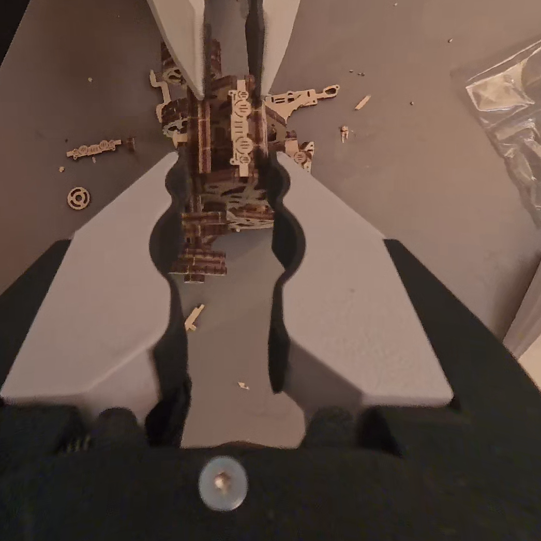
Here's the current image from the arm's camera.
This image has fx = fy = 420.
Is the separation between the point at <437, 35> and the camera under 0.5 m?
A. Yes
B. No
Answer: A. Yes
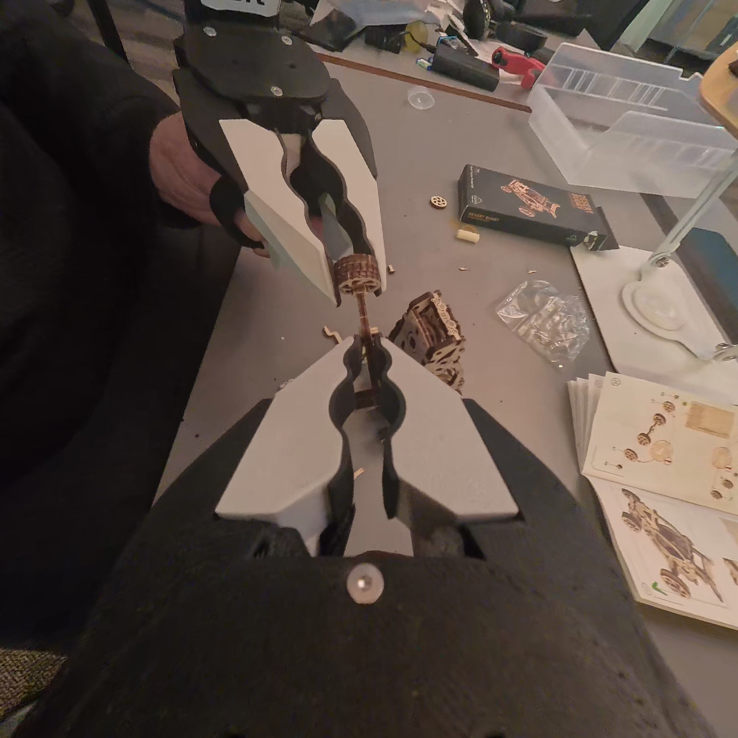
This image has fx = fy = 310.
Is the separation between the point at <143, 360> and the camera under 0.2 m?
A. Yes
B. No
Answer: B. No
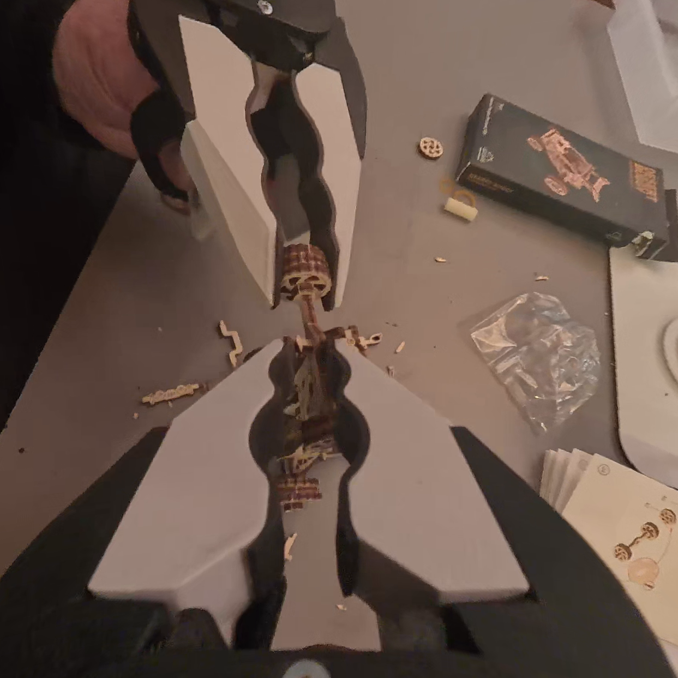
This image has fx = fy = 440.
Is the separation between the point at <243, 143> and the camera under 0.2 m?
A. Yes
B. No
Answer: A. Yes
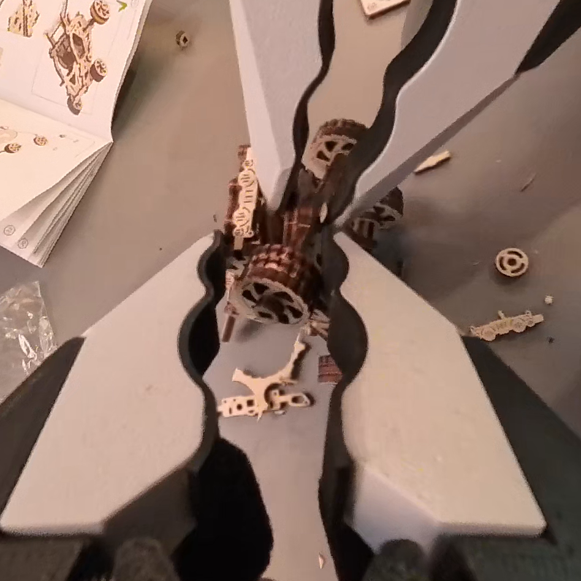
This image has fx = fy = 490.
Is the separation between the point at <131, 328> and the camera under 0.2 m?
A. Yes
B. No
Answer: A. Yes
